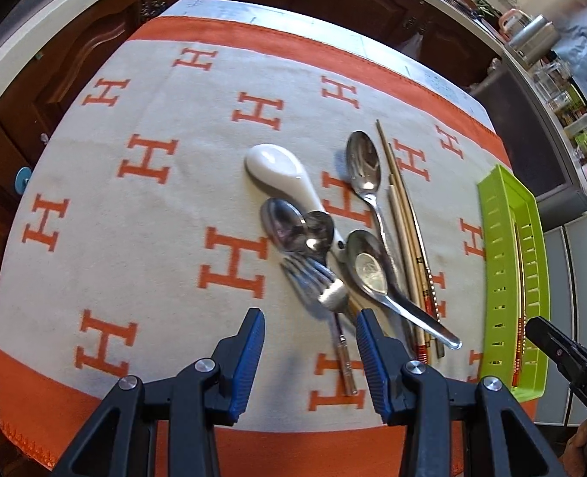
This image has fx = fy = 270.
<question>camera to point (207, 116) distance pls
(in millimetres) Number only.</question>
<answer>218</answer>
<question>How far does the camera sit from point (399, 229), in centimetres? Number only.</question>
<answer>23.2</answer>
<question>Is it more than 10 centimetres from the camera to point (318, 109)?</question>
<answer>Yes.</answer>
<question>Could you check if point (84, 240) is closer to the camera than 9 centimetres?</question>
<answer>No.</answer>
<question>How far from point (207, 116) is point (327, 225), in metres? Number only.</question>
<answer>0.149</answer>
